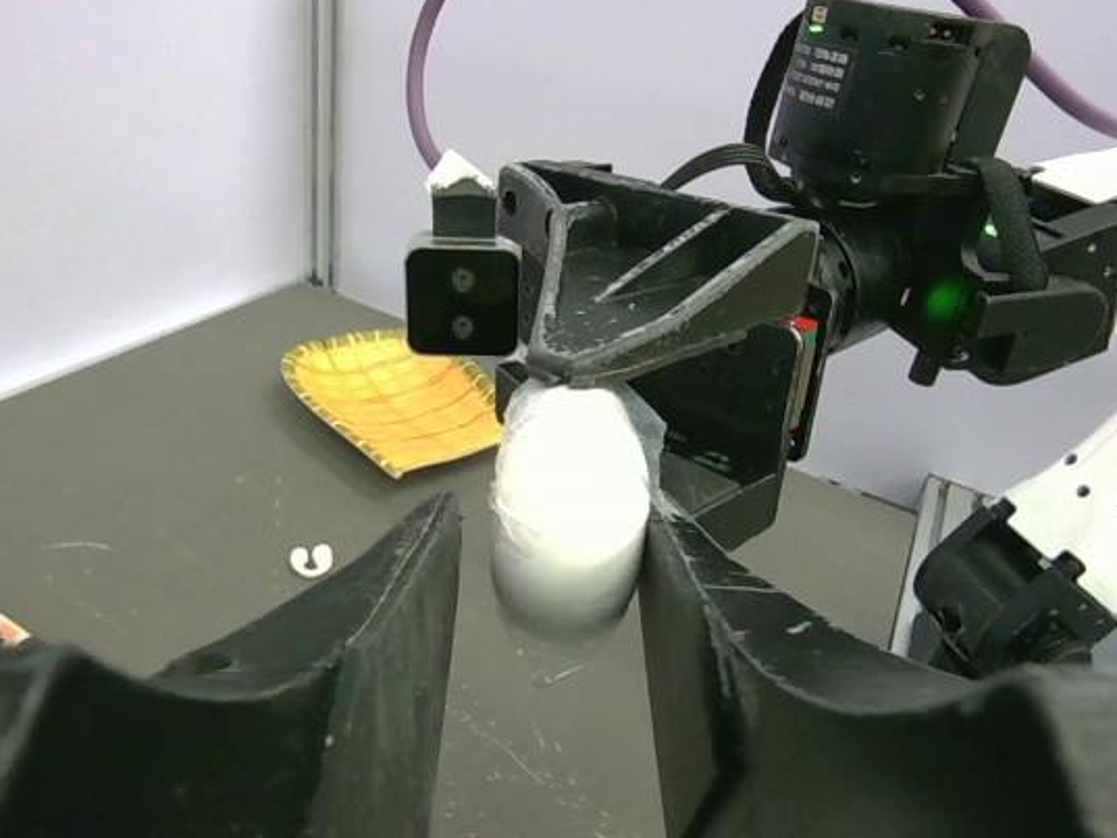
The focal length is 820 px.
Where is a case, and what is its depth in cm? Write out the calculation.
Pixel: (570, 500)
Edges: (578, 389), (578, 664)
Size in pixels = 664 - 389 = 275 px
Physical size: about 4.6 cm
Distance = focal length * physical size / size in pixels = 820 * 4.6 / 275 = 13.7 cm
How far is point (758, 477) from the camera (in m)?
0.214
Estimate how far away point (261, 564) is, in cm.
55.4
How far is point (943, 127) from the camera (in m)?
0.245
